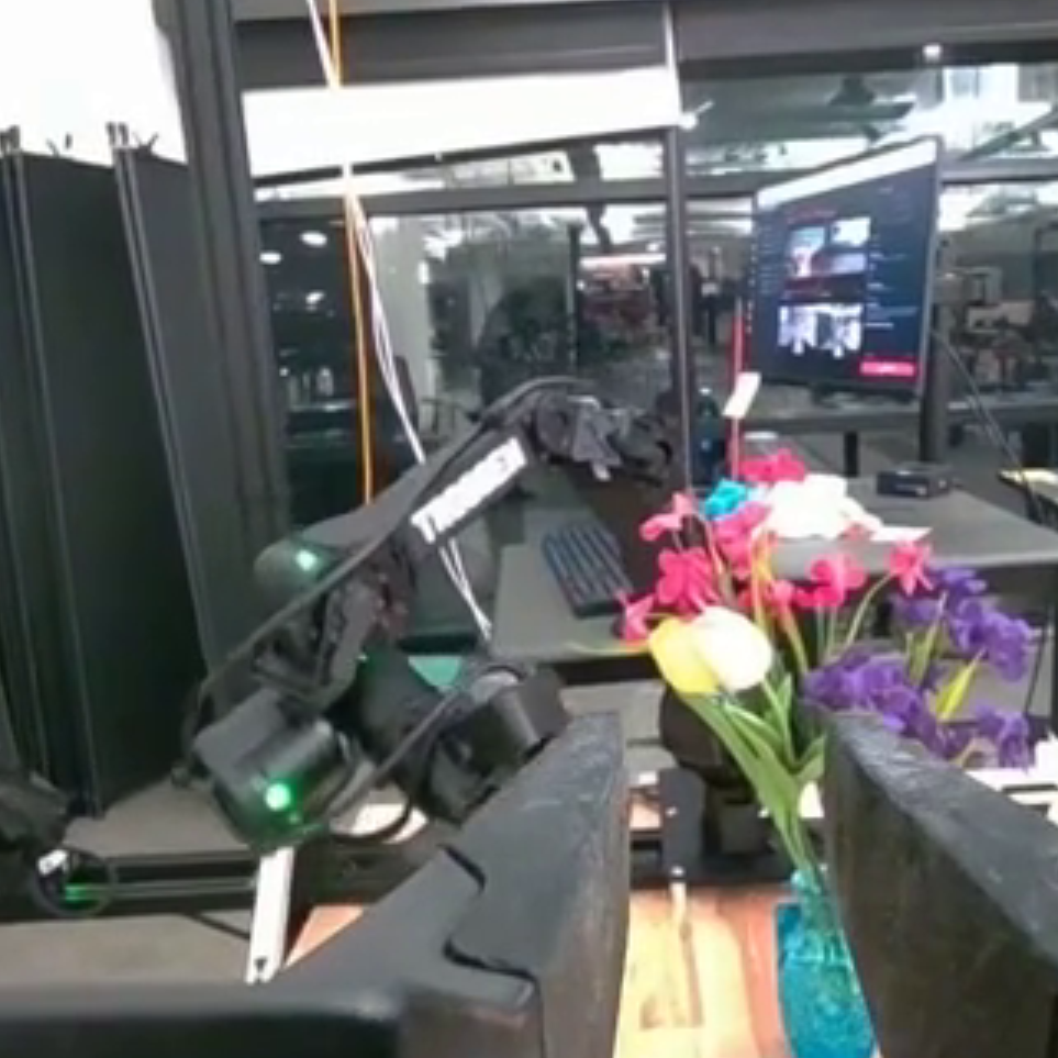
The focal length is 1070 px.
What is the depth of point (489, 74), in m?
3.313
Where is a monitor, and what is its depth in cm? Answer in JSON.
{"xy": [842, 222], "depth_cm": 144.3}
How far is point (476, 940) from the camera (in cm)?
6.2
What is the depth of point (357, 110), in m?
3.316
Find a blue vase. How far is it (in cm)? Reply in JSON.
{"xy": [828, 1029], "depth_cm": 65.5}
